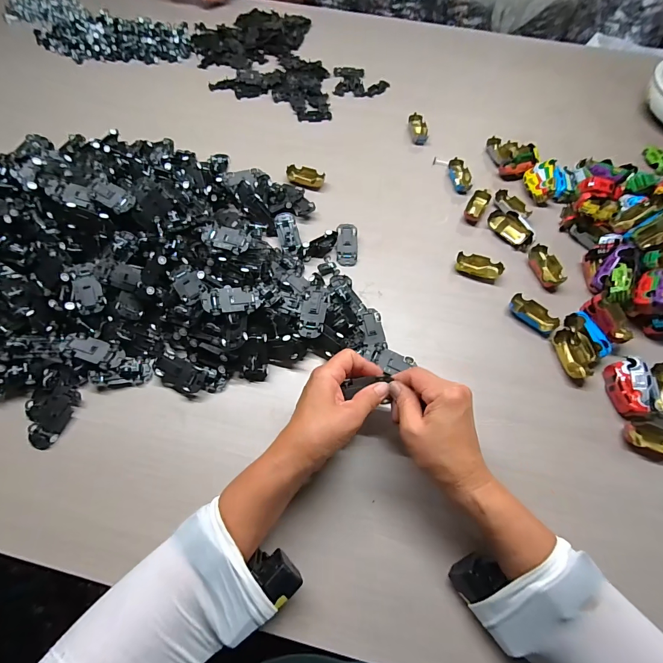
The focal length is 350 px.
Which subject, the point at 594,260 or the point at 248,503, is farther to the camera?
the point at 594,260

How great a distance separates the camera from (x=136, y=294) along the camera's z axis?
419 millimetres

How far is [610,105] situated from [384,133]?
0.45 meters

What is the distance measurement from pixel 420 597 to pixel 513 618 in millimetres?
77

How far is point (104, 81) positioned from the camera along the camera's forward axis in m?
0.72

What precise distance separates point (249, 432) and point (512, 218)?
48.7 cm

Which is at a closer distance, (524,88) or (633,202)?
(633,202)

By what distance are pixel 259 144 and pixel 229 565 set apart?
0.63m

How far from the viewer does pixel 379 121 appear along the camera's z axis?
673mm

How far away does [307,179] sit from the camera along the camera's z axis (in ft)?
1.88

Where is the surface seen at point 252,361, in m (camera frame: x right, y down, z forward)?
(-0.090, 0.035, 0.393)

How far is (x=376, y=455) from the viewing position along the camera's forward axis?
1.232 feet

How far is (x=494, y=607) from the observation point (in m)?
0.28

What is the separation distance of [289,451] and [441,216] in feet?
1.46

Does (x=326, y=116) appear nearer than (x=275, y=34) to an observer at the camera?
Yes

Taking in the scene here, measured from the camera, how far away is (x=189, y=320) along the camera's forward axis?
0.39 metres

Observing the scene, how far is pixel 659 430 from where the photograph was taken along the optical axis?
401 mm

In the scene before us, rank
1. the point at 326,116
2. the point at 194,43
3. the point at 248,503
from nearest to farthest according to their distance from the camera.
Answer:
the point at 248,503 → the point at 326,116 → the point at 194,43

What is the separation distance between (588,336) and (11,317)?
70.1cm

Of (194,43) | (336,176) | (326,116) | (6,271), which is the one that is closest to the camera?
(6,271)

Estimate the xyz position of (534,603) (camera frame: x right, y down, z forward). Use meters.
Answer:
(0.157, 0.211, 0.267)

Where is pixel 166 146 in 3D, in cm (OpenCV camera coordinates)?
(-26.3, -29.3, 55.3)

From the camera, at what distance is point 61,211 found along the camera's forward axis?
42.2 cm
